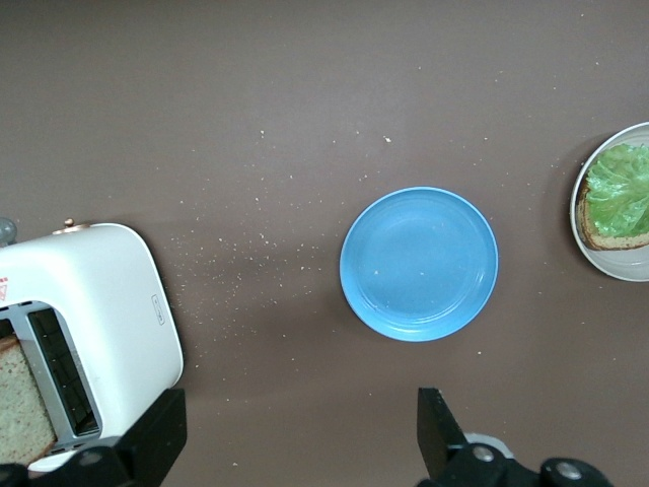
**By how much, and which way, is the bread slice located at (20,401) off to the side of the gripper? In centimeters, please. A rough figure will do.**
left by 27 centimeters

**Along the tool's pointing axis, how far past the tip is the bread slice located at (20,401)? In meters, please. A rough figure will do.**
0.18 meters

